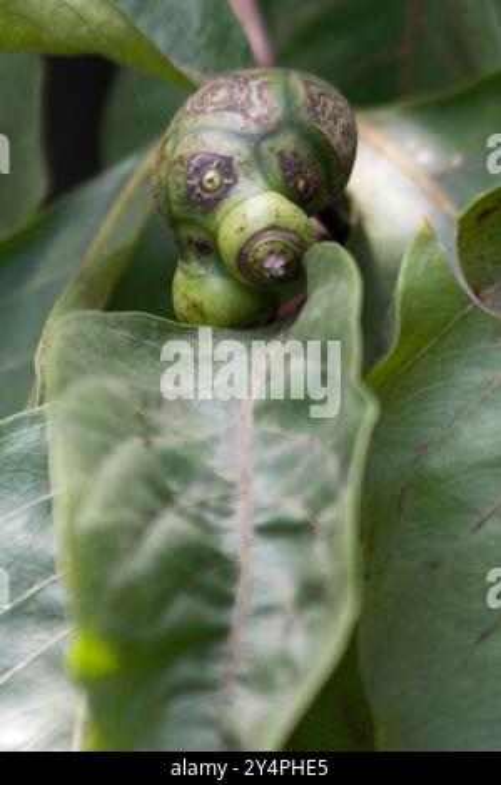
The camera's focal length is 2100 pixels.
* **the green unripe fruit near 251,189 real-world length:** 52 millimetres
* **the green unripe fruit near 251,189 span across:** 34 millimetres
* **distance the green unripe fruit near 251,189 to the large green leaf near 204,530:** 79 millimetres
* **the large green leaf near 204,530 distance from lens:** 363 millimetres
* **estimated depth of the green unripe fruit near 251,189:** 409 millimetres
